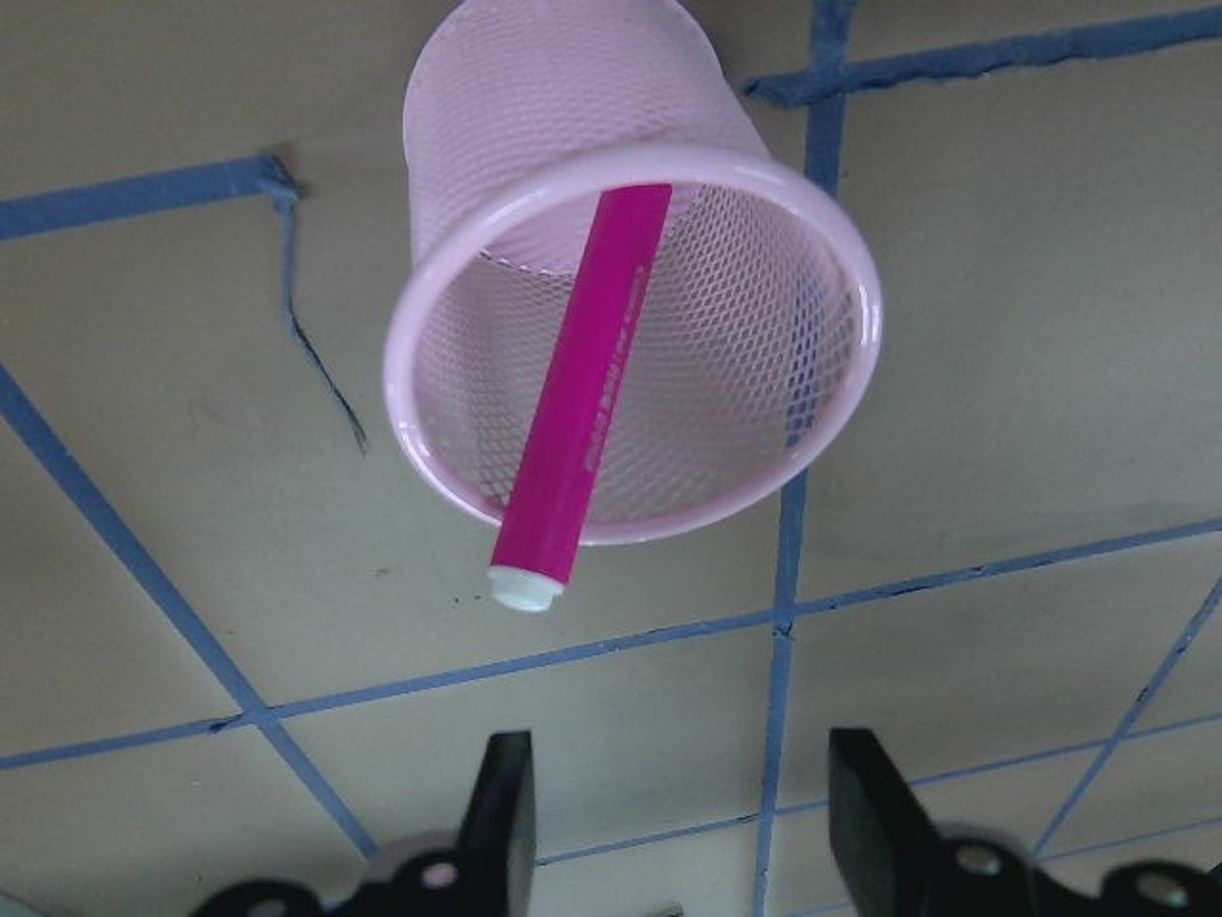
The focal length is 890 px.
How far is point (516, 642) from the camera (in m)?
0.39
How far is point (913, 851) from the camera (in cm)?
11.5
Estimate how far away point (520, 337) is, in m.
0.22
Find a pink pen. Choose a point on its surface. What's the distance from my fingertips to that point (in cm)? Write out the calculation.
Where the fingertips would meet: pixel (680, 778), depth ≈ 16.0 cm
Pink pen: pixel (554, 486), depth ≈ 16.5 cm
Forward = object depth − fingertip depth = 16.5 − 16.0 = 0.5 cm
Right of the fingertips ≈ -2.3 cm
Down from the fingertips ≈ -5.3 cm
Distance = √(forward² + right² + down²) = √(0.5² + (-2.3)² + (-5.3)²) = 5.8 cm
